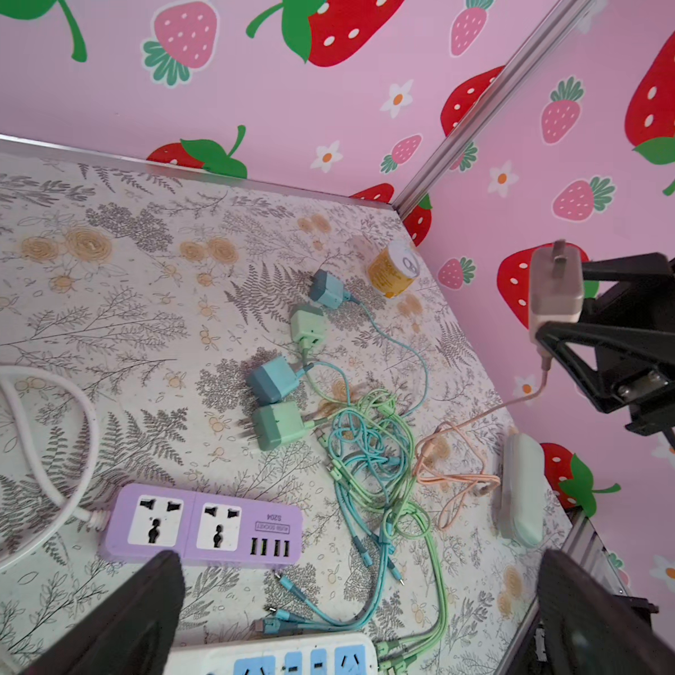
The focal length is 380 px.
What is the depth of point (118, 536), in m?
0.279
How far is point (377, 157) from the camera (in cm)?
74.1
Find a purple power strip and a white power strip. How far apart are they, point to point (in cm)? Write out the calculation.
Purple power strip: pixel (216, 528), depth ≈ 32.0 cm
White power strip: pixel (324, 652), depth ≈ 32.9 cm
Gap in the image plane ≈ 13.9 cm
Depth gap = 32.9 - 32.0 = 0.9 cm
Total distance = √(gap in the image plane² + depth gap²) = √(13.9² + 0.9²) = 13.9 cm
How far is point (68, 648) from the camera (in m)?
0.064
